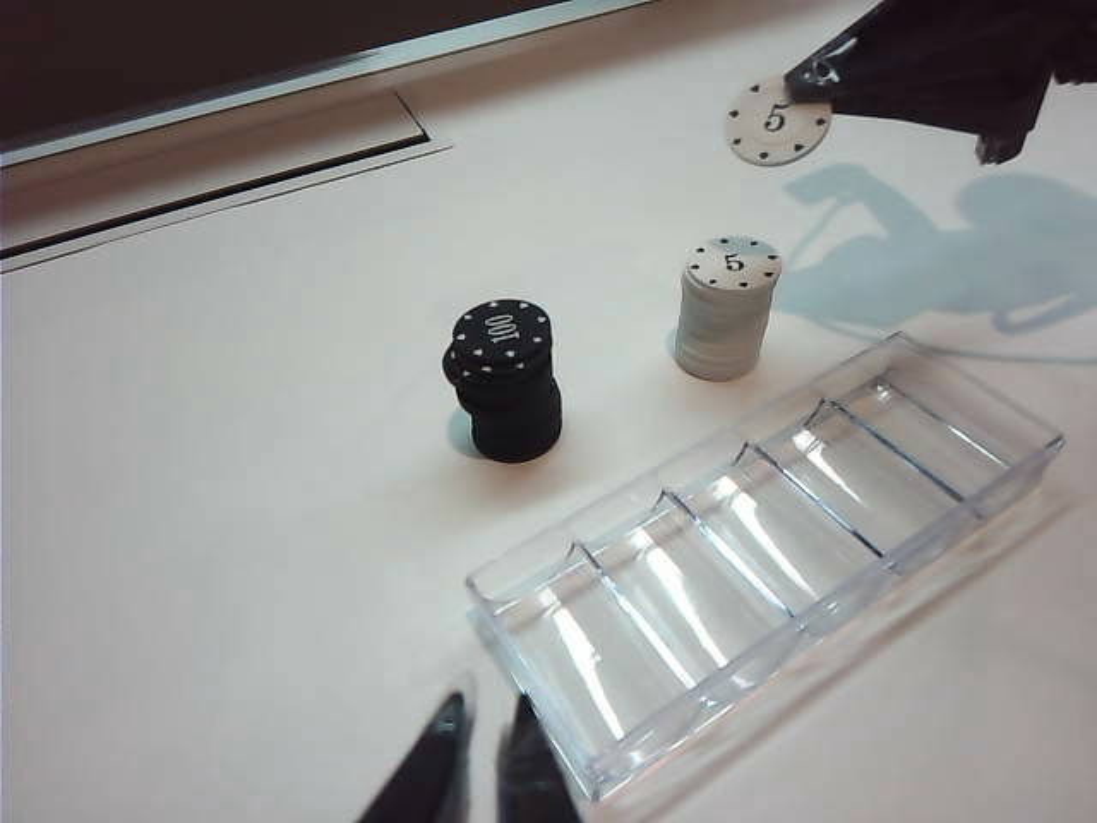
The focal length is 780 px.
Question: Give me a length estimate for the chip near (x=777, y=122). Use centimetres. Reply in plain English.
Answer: The longest visible dimension of the chip near (x=777, y=122) is 3.6 cm.

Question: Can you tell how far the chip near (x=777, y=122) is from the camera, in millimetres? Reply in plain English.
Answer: The depth of the chip near (x=777, y=122) is 285 mm.

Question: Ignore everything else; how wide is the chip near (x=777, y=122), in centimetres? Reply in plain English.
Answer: Edge to edge, the chip near (x=777, y=122) spans 2.5 cm.

